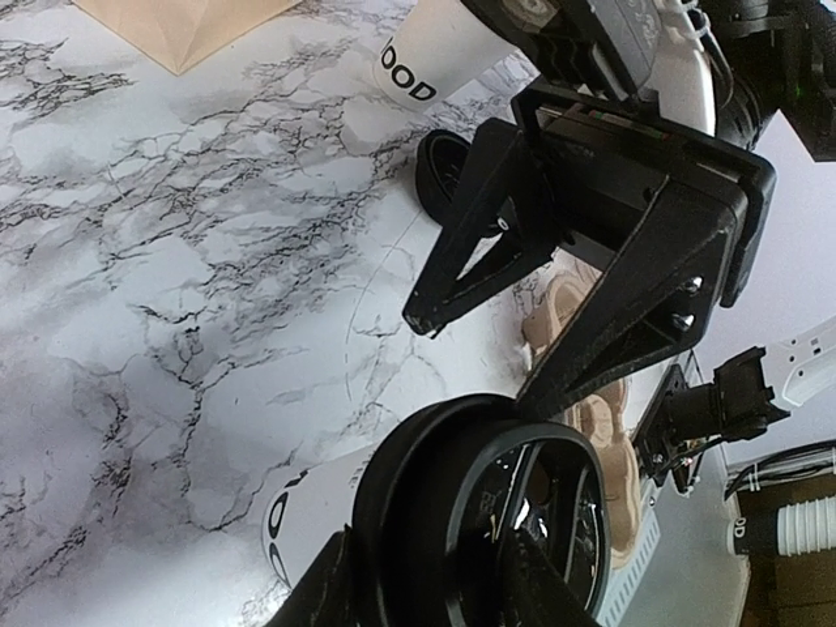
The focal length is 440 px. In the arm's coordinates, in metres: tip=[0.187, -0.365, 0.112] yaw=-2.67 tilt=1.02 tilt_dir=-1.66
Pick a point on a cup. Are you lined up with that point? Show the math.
Cup: at (442, 46)
Going straight down, the gripper lands at: (430, 551)
Gap right in the picture: about 0.055 m
Gap up in the picture: about 0.290 m
Picture right, in the arm's axes = (cos(yaw), sin(yaw)) = (cos(-2.67), sin(-2.67)) = (-0.891, -0.454)
Picture up, in the arm's axes = (-sin(yaw), cos(yaw)) = (0.454, -0.891)
Move = gap right * picture right + gap up * picture up = 0.055 * (-0.891, -0.454) + 0.290 * (0.454, -0.891) = (0.083, -0.283) m
New position = tip + move = (0.187, -0.365) + (0.083, -0.283) = (0.270, -0.648) m
Distance to move = sqrt(0.083^2 + (-0.283)^2) = 0.295 m
Lined up (within 0.02 m)? 0.295 >= 0.02, so no
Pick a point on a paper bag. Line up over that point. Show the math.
Paper bag: at (178, 33)
Going straight down, the gripper lands at: (430, 551)
Gap right in the picture: about -0.101 m
Gap up in the picture: about 0.228 m
Picture right, in the arm's axes = (cos(yaw), sin(yaw)) = (cos(-2.67), sin(-2.67)) = (-0.891, -0.454)
Picture up, in the arm's axes = (-sin(yaw), cos(yaw)) = (0.454, -0.891)
Move = gap right * picture right + gap up * picture up = -0.101 * (-0.891, -0.454) + 0.228 * (0.454, -0.891) = (0.194, -0.157) m
New position = tip + move = (0.187, -0.365) + (0.194, -0.157) = (0.381, -0.522) m
Distance to move = sqrt(0.194^2 + (-0.157)^2) = 0.250 m
Lined up to begin with (within 0.02 m)? 0.250 >= 0.02, so no
